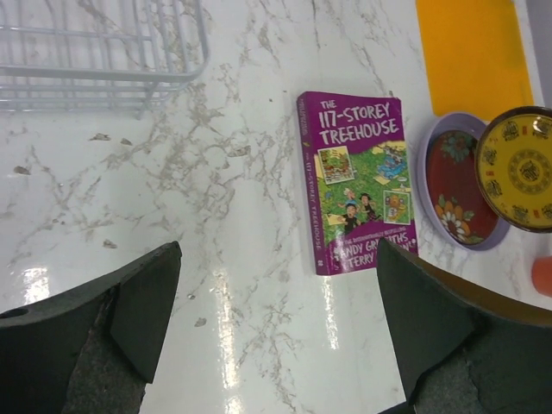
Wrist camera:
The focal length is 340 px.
- The yellow plate at (514, 147): still ahead of the fingertips after they advance 500 mm in the direction they face? Write 1 for yes and 0 for no.
- 0
- left/right distance from the fingertips to the rack at (75, 55)
Measure in mm. Answer in a sentence.
- The left/right displacement of the rack at (75, 55) relative to the tool tip is 173 mm to the left.
- What's the approach distance from the fingertips to the rack at (75, 55)? Measure in mm. Answer in a sentence.
- Depth-wise, along the approach, the rack at (75, 55) lies in front of the fingers by 202 mm.
- Gripper needs to go left or right to reach the yellow plate at (514, 147)? Answer in a sentence.
- With respect to the fingers, the yellow plate at (514, 147) is located on the right.
